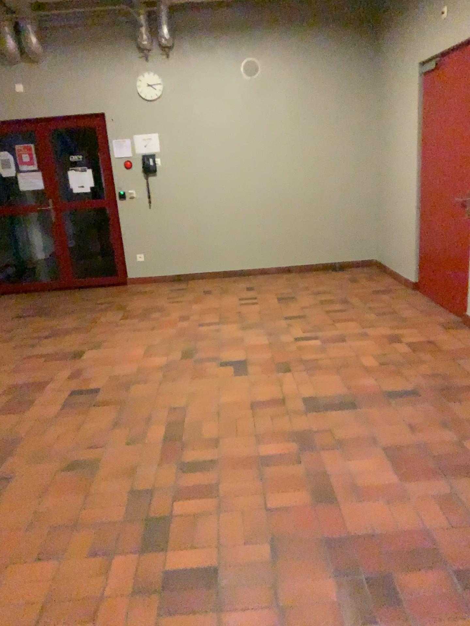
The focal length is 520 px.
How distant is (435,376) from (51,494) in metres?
2.38

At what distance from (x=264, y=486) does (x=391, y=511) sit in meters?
0.56

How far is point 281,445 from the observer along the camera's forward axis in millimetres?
2682

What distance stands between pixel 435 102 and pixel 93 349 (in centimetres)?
368

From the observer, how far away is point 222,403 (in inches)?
126

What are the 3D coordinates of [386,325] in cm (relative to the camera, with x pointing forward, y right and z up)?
(437, 129, -16)

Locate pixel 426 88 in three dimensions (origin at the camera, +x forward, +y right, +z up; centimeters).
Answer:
(472, 175, 199)

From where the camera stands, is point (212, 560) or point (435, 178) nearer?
point (212, 560)

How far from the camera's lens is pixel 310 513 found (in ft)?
7.03

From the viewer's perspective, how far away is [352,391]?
3223 mm

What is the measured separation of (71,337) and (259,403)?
7.29 feet

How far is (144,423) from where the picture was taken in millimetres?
3023

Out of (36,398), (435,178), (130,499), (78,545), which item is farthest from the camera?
(435,178)

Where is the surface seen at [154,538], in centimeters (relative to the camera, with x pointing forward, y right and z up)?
(207, -32, -93)

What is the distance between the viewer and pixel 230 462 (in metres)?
2.57

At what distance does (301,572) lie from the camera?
6.03 feet

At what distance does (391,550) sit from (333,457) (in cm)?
65

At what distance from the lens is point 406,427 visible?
9.03 ft

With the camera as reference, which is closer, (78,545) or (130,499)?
(78,545)

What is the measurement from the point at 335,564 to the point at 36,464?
1605 millimetres

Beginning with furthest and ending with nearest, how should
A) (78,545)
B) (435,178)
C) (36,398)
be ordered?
(435,178) > (36,398) > (78,545)

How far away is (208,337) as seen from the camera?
441 centimetres
